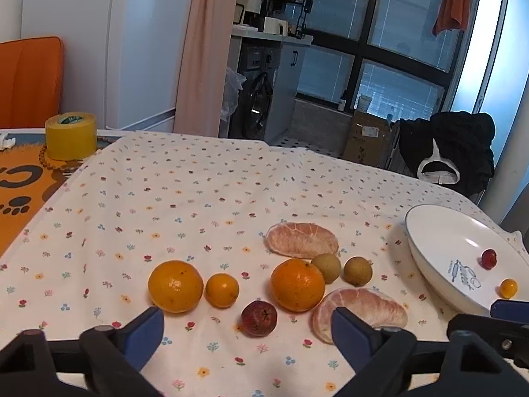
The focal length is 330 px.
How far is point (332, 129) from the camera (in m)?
2.668
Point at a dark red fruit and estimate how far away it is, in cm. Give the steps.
Position in the image: (259, 318)
Endpoints: (254, 337), (263, 300)
Span in the image = √((263 - 254)² + (337 - 300)²) = 38 px
Physical span ≈ 2.7 cm
Depth = focal length × physical span / span in the image = 330 × 2.7 / 38 = 23.4 cm
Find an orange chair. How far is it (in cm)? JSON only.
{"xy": [15, 77], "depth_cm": 75.9}
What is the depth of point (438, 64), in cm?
210.1
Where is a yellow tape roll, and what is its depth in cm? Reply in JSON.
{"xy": [71, 135], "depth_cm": 38.8}
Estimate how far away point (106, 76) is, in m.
0.808
